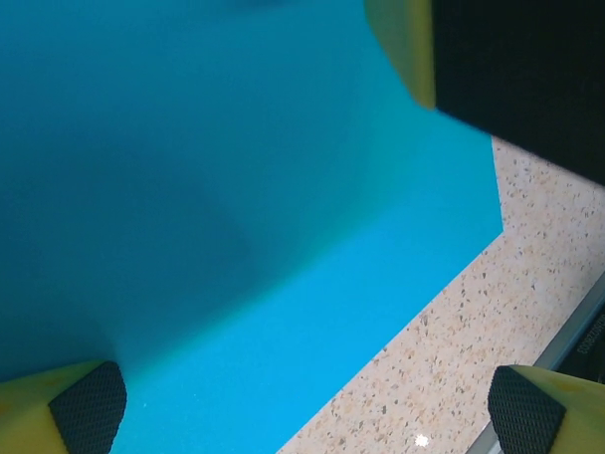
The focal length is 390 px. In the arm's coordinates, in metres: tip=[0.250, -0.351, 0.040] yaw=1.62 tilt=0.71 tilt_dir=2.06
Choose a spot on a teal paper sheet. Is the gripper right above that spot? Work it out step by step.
Teal paper sheet: pixel (225, 206)
Going straight down, the gripper lands at: (246, 339)
Gap right in the picture: about -0.006 m
Gap up in the picture: about 0.039 m
Picture right, in the arm's axes = (cos(yaw), sin(yaw)) = (cos(1.62), sin(1.62)) = (-0.049, 0.999)
Picture up, in the arm's axes = (-sin(yaw), cos(yaw)) = (-0.999, -0.049)
Move = gap right * picture right + gap up * picture up = -0.006 * (-0.049, 0.999) + 0.039 * (-0.999, -0.049) = (-0.039, -0.008) m
Goal = tip + move = (0.250, -0.351) + (-0.039, -0.008) = (0.211, -0.359) m
Distance to move = sqrt((-0.039)^2 + (-0.008)^2) = 0.040 m
Lined up (within 0.02 m)? 0.040 >= 0.02, so no
